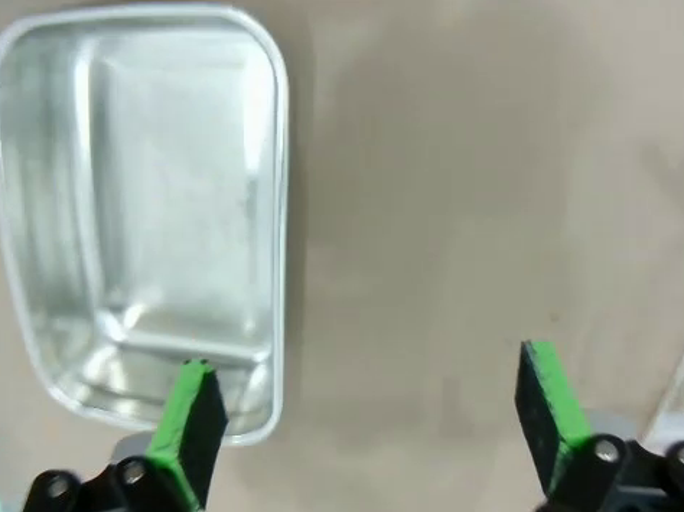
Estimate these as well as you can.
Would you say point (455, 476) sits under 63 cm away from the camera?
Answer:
yes
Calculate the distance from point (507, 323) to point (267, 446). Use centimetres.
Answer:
15.2 cm
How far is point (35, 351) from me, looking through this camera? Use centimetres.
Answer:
24.3 cm
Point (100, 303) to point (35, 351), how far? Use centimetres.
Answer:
4.5 cm
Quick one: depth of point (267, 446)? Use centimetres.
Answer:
28.7 cm
